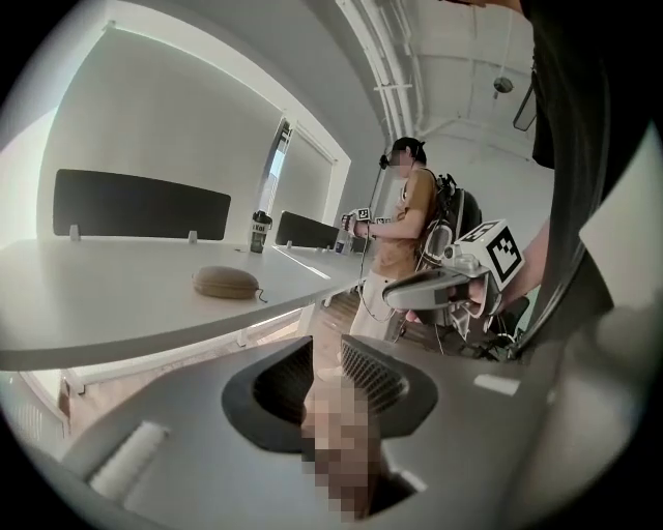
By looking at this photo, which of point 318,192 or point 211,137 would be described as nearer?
point 211,137

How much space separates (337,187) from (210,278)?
5.028ft

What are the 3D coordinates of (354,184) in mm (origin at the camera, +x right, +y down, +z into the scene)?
(309, -917, 1691)

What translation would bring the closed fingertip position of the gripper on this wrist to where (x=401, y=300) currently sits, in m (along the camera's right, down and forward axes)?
(0.084, -0.007, 0.072)

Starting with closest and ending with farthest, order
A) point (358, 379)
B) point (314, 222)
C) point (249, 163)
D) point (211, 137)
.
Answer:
point (358, 379) < point (211, 137) < point (249, 163) < point (314, 222)

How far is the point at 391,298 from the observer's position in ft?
0.620

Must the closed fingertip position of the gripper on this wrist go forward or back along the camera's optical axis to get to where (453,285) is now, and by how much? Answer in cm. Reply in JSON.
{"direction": "forward", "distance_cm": 4.2}

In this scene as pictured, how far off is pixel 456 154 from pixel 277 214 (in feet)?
9.590

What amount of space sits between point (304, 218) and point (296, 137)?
670 mm

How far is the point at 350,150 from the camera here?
1.389m

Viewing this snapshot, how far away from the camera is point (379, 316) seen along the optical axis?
2.533 ft

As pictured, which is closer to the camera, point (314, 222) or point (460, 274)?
point (460, 274)

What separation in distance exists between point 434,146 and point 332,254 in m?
2.582

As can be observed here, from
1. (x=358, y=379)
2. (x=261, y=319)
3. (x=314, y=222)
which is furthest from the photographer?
(x=314, y=222)

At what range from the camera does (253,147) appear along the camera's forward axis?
2.541ft

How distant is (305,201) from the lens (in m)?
1.352

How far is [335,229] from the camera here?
4.978 ft

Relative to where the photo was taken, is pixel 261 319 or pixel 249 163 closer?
pixel 261 319

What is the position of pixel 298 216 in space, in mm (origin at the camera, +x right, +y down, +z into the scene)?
(-209, -333, 1078)

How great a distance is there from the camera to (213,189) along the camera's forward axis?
700mm

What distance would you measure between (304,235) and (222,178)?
685mm

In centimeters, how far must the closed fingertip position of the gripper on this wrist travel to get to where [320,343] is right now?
140.9

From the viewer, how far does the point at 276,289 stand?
47.3cm

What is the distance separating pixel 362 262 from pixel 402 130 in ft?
7.606

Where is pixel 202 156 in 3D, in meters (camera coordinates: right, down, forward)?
(-0.640, -0.545, 0.574)

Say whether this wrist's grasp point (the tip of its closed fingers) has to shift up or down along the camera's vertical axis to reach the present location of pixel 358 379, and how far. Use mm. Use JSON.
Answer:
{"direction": "down", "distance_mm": 25}

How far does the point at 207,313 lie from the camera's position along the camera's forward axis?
0.271 meters
